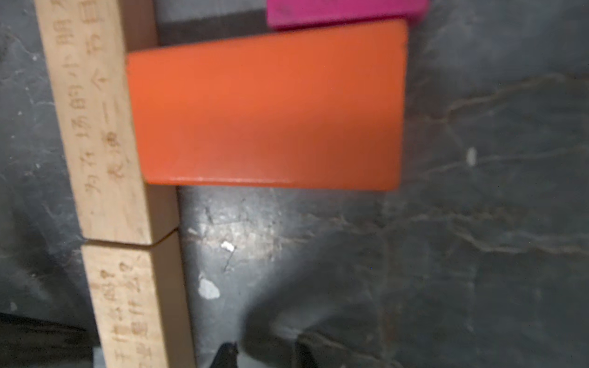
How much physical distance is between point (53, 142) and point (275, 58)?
0.085 metres

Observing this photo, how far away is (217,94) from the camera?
2.59 inches

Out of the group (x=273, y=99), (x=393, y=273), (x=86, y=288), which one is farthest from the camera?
(x=86, y=288)

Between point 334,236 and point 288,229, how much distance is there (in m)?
0.013

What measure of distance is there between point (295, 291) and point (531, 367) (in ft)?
0.197

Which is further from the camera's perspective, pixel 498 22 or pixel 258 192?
pixel 258 192

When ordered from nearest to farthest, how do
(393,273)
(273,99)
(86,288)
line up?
(273,99) < (393,273) < (86,288)

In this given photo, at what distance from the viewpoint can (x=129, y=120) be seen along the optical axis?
0.074m

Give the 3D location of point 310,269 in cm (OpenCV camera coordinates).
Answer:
(0.4, 2.2, 8.9)

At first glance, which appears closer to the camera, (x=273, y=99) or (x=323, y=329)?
(x=273, y=99)

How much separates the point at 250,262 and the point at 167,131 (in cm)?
4.3

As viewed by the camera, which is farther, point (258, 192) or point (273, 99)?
point (258, 192)

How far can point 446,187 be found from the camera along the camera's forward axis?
76mm

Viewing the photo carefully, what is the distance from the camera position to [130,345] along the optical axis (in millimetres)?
94

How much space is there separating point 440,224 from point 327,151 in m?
0.035

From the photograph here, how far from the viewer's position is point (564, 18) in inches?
2.49

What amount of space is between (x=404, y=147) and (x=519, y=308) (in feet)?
0.148

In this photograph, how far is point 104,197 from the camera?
0.081 meters

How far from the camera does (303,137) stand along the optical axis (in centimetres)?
6.4

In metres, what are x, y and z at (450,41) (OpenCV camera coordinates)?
(0.032, -0.028, 0.068)

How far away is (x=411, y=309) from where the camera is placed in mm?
85

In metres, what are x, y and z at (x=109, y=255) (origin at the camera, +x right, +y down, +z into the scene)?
(-0.054, 0.019, 0.087)

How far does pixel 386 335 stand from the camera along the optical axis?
89mm
